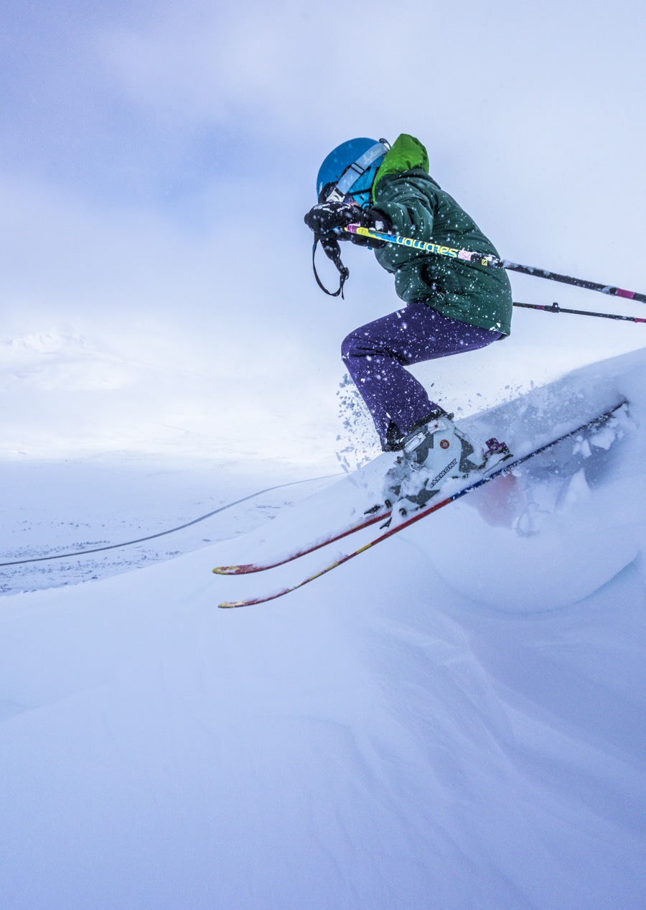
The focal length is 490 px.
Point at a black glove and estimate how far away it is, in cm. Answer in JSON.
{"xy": [334, 217], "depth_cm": 121.0}
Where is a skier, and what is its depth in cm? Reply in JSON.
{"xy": [428, 309], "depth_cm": 141.0}
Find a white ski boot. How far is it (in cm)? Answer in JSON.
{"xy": [435, 464], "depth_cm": 139.4}
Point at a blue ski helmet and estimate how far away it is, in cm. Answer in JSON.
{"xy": [351, 170], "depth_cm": 139.1}
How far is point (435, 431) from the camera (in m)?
1.394
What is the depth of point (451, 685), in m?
0.908
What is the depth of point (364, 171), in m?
1.386
